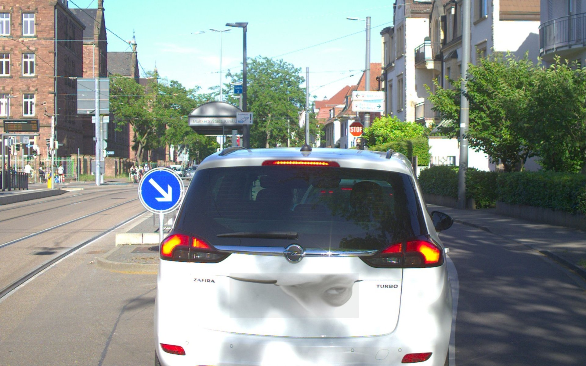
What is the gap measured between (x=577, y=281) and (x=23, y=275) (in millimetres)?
7630

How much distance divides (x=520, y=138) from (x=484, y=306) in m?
22.9

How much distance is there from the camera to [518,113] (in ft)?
100

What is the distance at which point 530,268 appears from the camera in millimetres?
16210

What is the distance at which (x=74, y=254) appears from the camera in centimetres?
1796

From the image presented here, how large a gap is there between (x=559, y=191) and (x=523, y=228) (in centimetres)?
152

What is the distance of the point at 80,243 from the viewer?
20.2 m

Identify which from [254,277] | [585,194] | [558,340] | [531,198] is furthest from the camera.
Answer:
[531,198]

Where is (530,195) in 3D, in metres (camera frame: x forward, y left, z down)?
(28.15, -6.45, 0.42)

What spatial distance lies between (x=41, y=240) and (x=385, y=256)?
16.2 meters

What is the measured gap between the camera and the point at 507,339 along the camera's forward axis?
9.67 metres

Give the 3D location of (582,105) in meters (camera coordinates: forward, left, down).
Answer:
(27.26, -7.60, -1.92)

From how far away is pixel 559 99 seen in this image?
28.7m

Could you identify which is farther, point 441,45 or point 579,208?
point 441,45

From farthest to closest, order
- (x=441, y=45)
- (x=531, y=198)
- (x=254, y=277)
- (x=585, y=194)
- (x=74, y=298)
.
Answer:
(x=441, y=45), (x=531, y=198), (x=585, y=194), (x=74, y=298), (x=254, y=277)

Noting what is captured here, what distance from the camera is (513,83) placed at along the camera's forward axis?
31186 mm

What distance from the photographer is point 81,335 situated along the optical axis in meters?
9.31

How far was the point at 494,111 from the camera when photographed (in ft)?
114

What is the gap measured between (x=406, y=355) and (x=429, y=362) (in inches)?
5.0

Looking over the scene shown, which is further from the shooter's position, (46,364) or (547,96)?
(547,96)

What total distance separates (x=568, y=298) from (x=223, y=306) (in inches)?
303

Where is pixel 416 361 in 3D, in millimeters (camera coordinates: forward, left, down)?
(5732, -685, 995)
